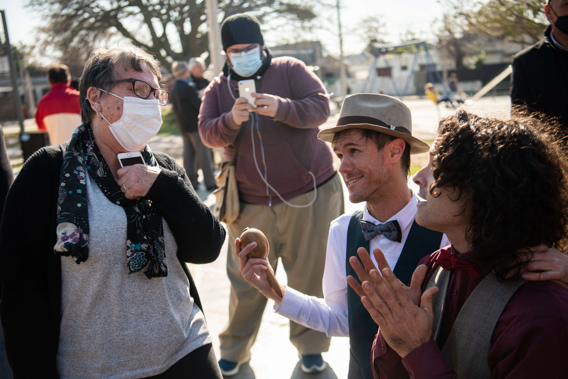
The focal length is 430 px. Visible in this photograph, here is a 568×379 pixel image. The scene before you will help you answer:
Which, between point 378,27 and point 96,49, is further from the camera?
point 378,27

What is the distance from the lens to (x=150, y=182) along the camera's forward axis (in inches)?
68.7

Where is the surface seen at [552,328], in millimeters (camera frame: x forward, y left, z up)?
(1091, -685, -355)

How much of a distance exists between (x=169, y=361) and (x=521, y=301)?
51.3 inches

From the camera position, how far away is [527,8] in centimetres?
806

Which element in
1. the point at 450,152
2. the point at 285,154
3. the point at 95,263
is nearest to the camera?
the point at 450,152

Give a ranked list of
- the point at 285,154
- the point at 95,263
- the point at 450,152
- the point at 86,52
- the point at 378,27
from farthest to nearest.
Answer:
1. the point at 378,27
2. the point at 86,52
3. the point at 285,154
4. the point at 95,263
5. the point at 450,152

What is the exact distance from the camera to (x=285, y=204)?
3105 millimetres

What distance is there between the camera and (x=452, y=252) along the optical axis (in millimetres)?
1472

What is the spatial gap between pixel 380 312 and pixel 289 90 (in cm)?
218

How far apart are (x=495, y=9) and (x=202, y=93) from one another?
6992 mm

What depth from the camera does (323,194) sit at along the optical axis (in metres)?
3.15

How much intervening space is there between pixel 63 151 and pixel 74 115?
4501mm

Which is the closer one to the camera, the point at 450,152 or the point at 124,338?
the point at 450,152

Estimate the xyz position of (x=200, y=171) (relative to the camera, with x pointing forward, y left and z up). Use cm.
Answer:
(1048, 205, 45)

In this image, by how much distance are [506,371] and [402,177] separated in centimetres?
109

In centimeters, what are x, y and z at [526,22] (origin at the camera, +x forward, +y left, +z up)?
(910, -518, 356)

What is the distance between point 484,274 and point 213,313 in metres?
3.01

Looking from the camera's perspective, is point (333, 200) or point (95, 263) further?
point (333, 200)

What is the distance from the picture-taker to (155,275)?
1.68 metres

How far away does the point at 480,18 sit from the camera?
38.1ft

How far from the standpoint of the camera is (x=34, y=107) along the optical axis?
4509 centimetres

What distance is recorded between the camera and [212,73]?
7281mm
